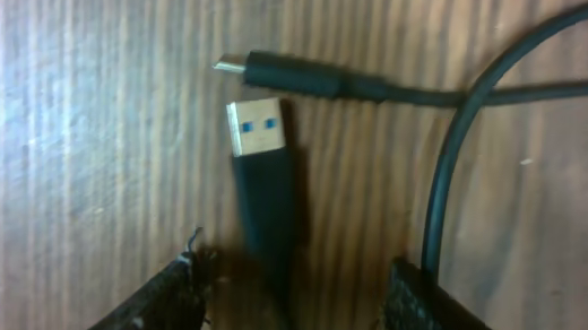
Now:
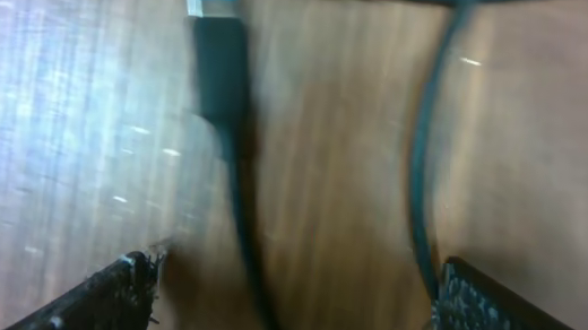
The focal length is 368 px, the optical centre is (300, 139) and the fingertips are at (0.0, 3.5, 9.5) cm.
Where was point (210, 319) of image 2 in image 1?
out of view
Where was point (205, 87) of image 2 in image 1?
[255, 227]
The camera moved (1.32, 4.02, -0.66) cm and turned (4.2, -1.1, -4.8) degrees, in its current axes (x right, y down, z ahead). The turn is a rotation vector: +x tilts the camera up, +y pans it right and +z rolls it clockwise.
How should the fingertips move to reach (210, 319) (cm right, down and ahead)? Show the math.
Same point in image 1: out of view, so can't triangulate
Depth by eye ≈ 10.5 cm
Right of the camera = (x − centre x) × depth ÷ focal length = (210 − 300) × 10.5 ÷ 368 = -2.6 cm
Down from the camera = (y − centre y) × depth ÷ focal length = (319 − 139) × 10.5 ÷ 368 = 5.1 cm
From the fingertips = (right, down, depth) − fingertips = (-2.6, 5.1, 10.5) − (0.0, 3.5, 9.5) = (-2.6, 1.6, 1.0) cm
Would the fingertips close on that exact spot? no
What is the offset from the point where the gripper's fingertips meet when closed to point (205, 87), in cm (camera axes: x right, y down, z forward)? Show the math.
Same point in image 1: (255, 227)
Lens distortion: small
With the camera's turn undone = (255, 227) rotated by (-4.2, 1.1, 4.8) degrees = (253, 252)
Disparity in y = 252 − 87 = 165 px
Pixels from centre = 252 − 139 = 113 px
Depth = (focal length × move down − pixels from centre × move ahead) ÷ disparity = (368 × 4.02 − 113 × (-0.66)) ÷ 165 = (1479.36 − (-74.58)) ÷ 165 = 1553.94 ÷ 165 = 9.4 cm
Right of the camera = (x − centre x) × depth ÷ focal length = (205 − 300) × 9.4 ÷ 368 = -2.4 cm
Down from the camera = (y − centre y) × depth ÷ focal length = (87 − 139) × 9.4 ÷ 368 = -1.3 cm
From the fingertips = (right, down, depth) − fingertips = (-2.4, -1.3, 9.4) − (0.0, 3.5, 9.5) = (-2.4, -4.8, -0.1) cm
Would the fingertips close on that exact spot? no
